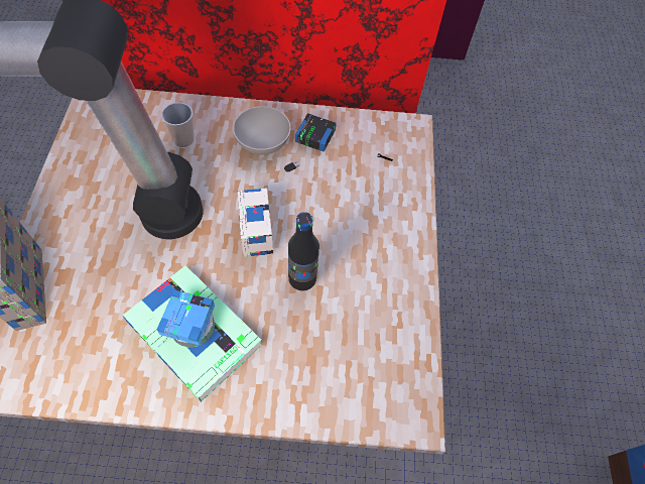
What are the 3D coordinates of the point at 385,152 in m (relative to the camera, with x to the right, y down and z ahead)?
(0.155, -0.220, 1.338)

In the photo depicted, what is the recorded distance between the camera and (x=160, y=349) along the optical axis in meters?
1.029

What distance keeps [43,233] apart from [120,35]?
54.3 centimetres

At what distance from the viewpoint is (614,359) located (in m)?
2.053

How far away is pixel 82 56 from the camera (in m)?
0.769

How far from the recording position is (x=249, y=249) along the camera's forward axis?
1.149 m

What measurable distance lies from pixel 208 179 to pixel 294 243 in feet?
1.225

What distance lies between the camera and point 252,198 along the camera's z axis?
1.157m

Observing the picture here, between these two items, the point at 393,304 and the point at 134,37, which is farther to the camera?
the point at 134,37

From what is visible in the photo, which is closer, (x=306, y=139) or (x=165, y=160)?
(x=165, y=160)

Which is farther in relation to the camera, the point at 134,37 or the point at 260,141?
the point at 134,37

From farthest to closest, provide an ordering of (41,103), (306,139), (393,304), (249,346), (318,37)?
(41,103) > (318,37) > (306,139) > (393,304) > (249,346)

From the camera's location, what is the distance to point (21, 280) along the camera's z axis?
1.000m

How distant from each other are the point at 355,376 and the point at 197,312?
327 millimetres

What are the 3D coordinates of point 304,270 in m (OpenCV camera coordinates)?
(-0.034, 0.056, 1.060)

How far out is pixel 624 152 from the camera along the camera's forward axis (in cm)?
257.9

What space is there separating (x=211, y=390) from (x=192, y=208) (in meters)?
0.398

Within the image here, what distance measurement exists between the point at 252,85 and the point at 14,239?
0.921 metres

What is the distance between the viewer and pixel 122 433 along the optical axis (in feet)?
6.030

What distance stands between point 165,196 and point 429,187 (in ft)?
1.992

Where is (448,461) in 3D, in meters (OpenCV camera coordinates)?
(0.429, 0.743, 1.841)

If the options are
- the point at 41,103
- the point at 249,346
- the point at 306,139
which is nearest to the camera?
the point at 249,346

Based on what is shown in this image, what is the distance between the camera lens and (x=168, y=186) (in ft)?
3.554
